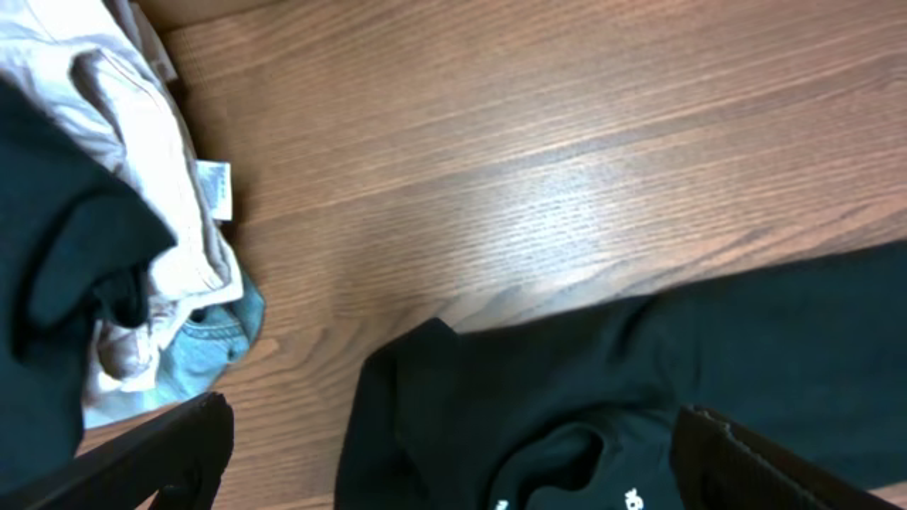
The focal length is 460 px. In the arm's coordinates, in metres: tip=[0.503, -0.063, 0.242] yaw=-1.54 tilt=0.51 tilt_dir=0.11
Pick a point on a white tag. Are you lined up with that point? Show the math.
White tag: pixel (213, 169)
Spot straight below the gripper: (466, 318)
Gap right in the picture: about -0.163 m
Gap up in the picture: about 0.097 m
Picture right, in the arm's axes = (cos(yaw), sin(yaw)) = (cos(-1.54), sin(-1.54)) = (0.031, -1.000)
Picture up, in the arm's axes = (-sin(yaw), cos(yaw)) = (1.000, 0.031)
Move = gap right * picture right + gap up * picture up = -0.163 * (0.031, -1.000) + 0.097 * (1.000, 0.031) = (0.092, 0.166) m
Goal = tip + move = (0.503, -0.063) + (0.092, 0.166) = (0.595, 0.103) m
Length of the move = sqrt(0.092^2 + 0.166^2) = 0.190 m
Lined up (within 0.02 m)? 0.190 >= 0.02, so no
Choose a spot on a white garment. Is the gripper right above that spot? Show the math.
White garment: pixel (74, 64)
Spot straight below the gripper: (466, 318)
Gap right in the picture: about -0.220 m
Gap up in the picture: about 0.146 m
Picture right, in the arm's axes = (cos(yaw), sin(yaw)) = (cos(-1.54), sin(-1.54)) = (0.031, -1.000)
Picture up, in the arm's axes = (-sin(yaw), cos(yaw)) = (1.000, 0.031)
Move = gap right * picture right + gap up * picture up = -0.220 * (0.031, -1.000) + 0.146 * (1.000, 0.031) = (0.139, 0.225) m
Goal = tip + move = (0.503, -0.063) + (0.139, 0.225) = (0.642, 0.162) m
Length of the move = sqrt(0.139^2 + 0.225^2) = 0.264 m
Lined up (within 0.02 m)? 0.264 >= 0.02, so no
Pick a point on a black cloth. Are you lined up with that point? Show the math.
Black cloth: pixel (512, 418)
Spot straight below the gripper: (466, 318)
Gap right in the picture: about 0.035 m
Gap up in the picture: about -0.072 m
Picture right, in the arm's axes = (cos(yaw), sin(yaw)) = (cos(-1.54), sin(-1.54)) = (0.031, -1.000)
Picture up, in the arm's axes = (-sin(yaw), cos(yaw)) = (1.000, 0.031)
Move = gap right * picture right + gap up * picture up = 0.035 * (0.031, -1.000) + (-0.072) * (1.000, 0.031) = (-0.071, -0.037) m
Goal = tip + move = (0.503, -0.063) + (-0.071, -0.037) = (0.432, -0.100) m
Length of the move = sqrt((-0.071)^2 + (-0.037)^2) = 0.080 m
Lined up (within 0.02 m)? 0.080 >= 0.02, so no
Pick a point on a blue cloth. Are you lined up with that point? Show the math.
Blue cloth: pixel (213, 342)
Spot straight below the gripper: (466, 318)
Gap right in the picture: about -0.163 m
Gap up in the picture: about -0.014 m
Picture right, in the arm's axes = (cos(yaw), sin(yaw)) = (cos(-1.54), sin(-1.54)) = (0.031, -1.000)
Picture up, in the arm's axes = (-sin(yaw), cos(yaw)) = (1.000, 0.031)
Move = gap right * picture right + gap up * picture up = -0.163 * (0.031, -1.000) + (-0.014) * (1.000, 0.031) = (-0.019, 0.163) m
Goal = tip + move = (0.503, -0.063) + (-0.019, 0.163) = (0.484, 0.100) m
Length of the move = sqrt((-0.019)^2 + 0.163^2) = 0.164 m
Lined up (within 0.02 m)? 0.164 >= 0.02, so no
